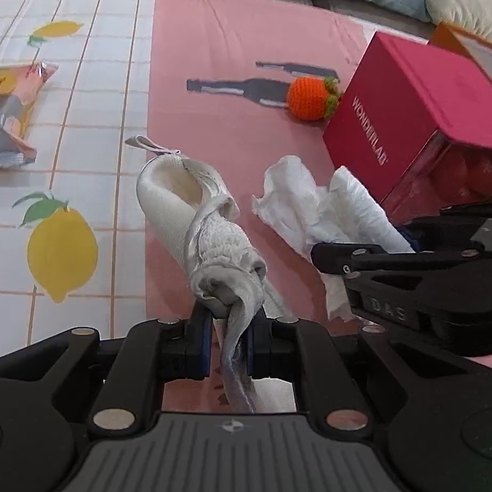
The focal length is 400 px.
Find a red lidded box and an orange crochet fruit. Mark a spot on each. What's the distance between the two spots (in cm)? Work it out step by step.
Red lidded box: pixel (427, 121), depth ≈ 22.5 cm
Orange crochet fruit: pixel (310, 98), depth ≈ 35.3 cm
Offset in the image plane ≈ 7.0 cm
Depth offset = 35.3 - 22.5 = 12.8 cm
Total distance = sqrt(offset in the image plane^2 + depth offset^2) = sqrt(7.0^2 + 12.8^2) = 14.6 cm
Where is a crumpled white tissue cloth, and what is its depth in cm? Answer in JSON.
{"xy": [305, 200], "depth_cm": 25.4}
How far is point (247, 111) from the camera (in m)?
0.365
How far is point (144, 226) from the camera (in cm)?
27.1
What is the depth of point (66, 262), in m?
0.242
